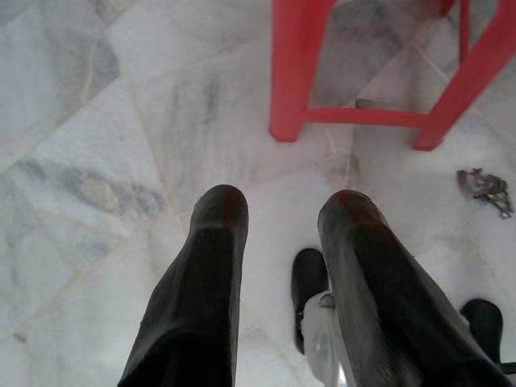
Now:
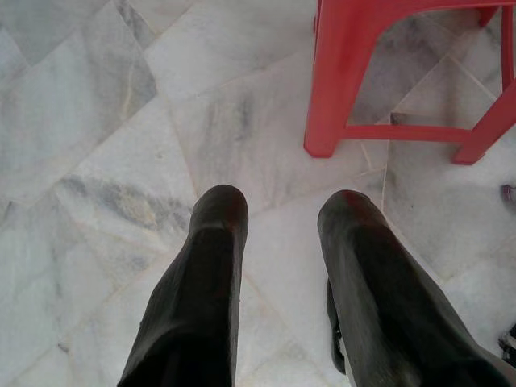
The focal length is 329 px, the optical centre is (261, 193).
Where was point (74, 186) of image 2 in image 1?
[32, 170]
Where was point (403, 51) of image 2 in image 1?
[368, 37]
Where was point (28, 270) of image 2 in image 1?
out of view
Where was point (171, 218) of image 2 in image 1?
[134, 203]
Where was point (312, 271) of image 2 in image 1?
[275, 255]
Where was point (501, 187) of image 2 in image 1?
[457, 172]
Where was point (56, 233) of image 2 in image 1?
[12, 218]
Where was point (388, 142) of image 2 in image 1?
[351, 127]
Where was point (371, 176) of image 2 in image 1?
[334, 161]
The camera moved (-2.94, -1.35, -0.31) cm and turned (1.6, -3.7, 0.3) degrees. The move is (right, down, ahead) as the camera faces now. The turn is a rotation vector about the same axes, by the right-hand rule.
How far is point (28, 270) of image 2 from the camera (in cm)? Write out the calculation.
In image 1: out of view, so can't triangulate
Depth ≈ 78.2 cm
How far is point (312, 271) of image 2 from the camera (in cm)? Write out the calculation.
In image 1: (275, 255)
Lens distortion: small
With the camera's turn undone = (275, 255) rotated by (-1.6, 3.7, -0.3) degrees = (297, 265)
Disparity in x = 297 - 312 = -15 px
Pixels from centre = 297 - 261 = 36 px
Depth = (focal length × move right - pixels from centre × move ahead) / disparity = (329 × (-2.94) - 36 × (-0.31)) / (-15) = (-967.26 - (-11.16)) / (-15) = -956.1 / (-15) = 63.7 cm
